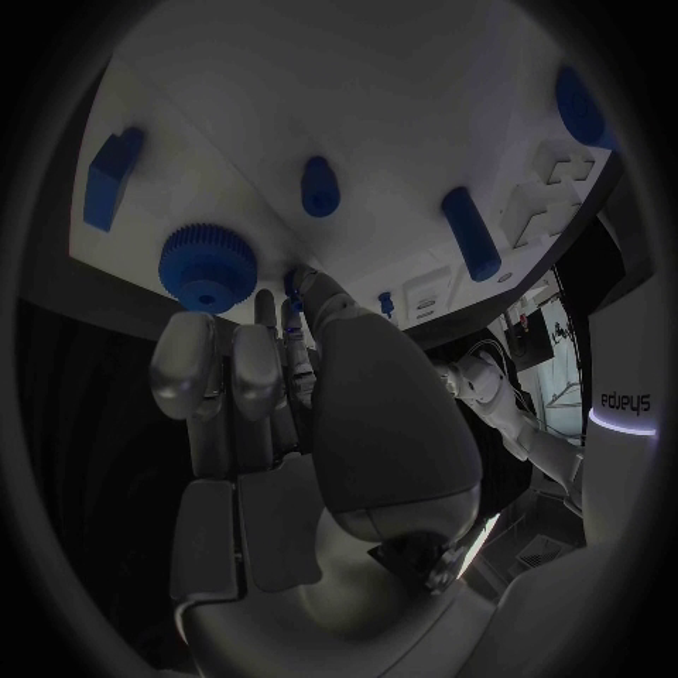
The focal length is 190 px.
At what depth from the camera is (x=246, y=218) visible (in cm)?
8.9

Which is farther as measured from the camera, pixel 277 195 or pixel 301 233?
pixel 301 233

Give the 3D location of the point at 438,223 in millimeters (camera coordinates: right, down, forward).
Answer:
(63, -55, 97)

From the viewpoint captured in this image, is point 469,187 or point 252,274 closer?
point 469,187

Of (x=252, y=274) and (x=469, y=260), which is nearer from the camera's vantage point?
(x=469, y=260)

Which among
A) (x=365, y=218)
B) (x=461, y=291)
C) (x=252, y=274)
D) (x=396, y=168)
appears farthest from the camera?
(x=461, y=291)

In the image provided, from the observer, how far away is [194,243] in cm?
7.8

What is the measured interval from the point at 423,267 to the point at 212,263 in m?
0.176

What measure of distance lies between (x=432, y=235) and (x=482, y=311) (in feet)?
1.266

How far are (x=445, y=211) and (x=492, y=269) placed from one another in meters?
0.035

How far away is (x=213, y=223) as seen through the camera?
3.34 inches

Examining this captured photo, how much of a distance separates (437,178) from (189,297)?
0.145 metres

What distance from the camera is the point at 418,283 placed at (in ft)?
0.601

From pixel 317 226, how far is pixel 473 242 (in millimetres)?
78

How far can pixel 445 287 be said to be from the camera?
0.194 m

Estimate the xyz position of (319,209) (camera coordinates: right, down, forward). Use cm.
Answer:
(-0.5, -3.7, 6.3)

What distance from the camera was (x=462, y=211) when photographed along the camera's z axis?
0.246ft

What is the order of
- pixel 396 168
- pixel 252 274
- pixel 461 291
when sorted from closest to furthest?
pixel 396 168 < pixel 252 274 < pixel 461 291

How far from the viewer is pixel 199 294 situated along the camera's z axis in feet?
0.313

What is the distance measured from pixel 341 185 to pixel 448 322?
39.8 cm

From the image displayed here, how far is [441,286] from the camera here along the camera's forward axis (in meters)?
0.190

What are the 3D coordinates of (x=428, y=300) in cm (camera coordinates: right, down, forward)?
(11.8, -3.7, 21.9)

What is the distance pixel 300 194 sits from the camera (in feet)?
0.233
